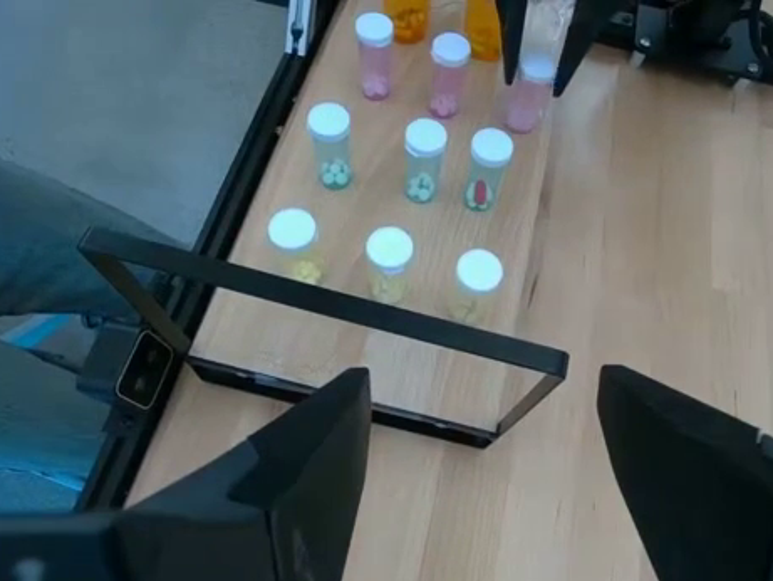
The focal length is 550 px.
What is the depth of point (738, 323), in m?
0.436
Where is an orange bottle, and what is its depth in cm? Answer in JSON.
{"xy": [487, 27], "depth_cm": 43.5}
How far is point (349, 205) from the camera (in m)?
0.393
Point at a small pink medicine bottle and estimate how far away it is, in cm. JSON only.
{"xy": [450, 52], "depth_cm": 37.7}
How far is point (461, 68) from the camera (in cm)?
38.8
